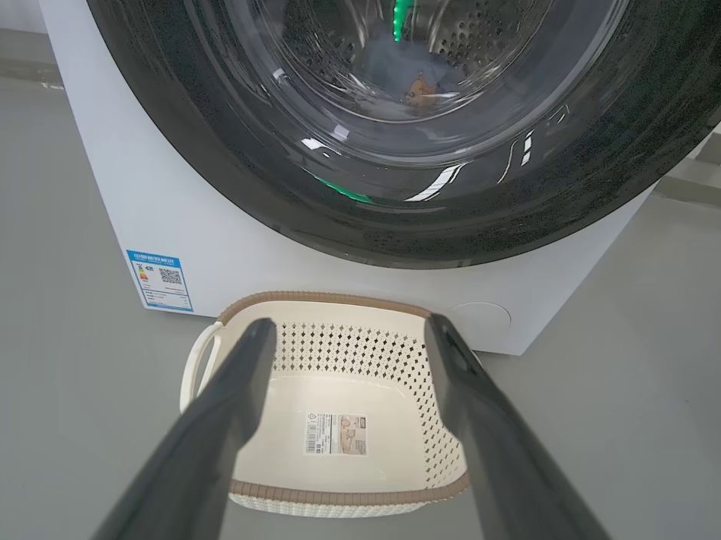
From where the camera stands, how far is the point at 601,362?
62.0 centimetres

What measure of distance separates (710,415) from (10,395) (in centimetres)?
98.9

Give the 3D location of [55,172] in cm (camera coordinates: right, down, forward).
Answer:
(-58.6, -18.8, 68.8)

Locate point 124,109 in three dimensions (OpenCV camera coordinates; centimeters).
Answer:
(-21.2, -14.4, 32.3)

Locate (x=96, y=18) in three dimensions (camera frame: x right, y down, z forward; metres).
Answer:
(-0.191, -0.182, 0.253)

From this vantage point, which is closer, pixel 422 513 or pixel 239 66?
pixel 239 66

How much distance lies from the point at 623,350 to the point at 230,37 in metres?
0.748

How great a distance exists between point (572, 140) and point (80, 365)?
1.980 ft

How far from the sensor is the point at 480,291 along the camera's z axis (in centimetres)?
47.8

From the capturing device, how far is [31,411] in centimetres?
41.3

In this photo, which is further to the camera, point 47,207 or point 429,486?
point 47,207

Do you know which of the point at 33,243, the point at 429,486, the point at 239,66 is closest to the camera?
the point at 239,66

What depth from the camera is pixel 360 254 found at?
1.292 feet

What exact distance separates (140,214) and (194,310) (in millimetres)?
166

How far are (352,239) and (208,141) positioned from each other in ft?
0.522

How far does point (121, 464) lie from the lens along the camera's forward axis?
39.5 centimetres

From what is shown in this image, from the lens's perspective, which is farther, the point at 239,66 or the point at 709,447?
the point at 709,447

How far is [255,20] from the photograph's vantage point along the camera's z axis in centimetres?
29.8

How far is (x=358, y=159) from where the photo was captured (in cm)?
35.3

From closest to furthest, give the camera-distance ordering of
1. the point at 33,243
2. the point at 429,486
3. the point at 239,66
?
1. the point at 239,66
2. the point at 429,486
3. the point at 33,243

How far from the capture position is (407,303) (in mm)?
496

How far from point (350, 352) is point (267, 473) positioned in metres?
0.169

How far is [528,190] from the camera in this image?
0.336 meters
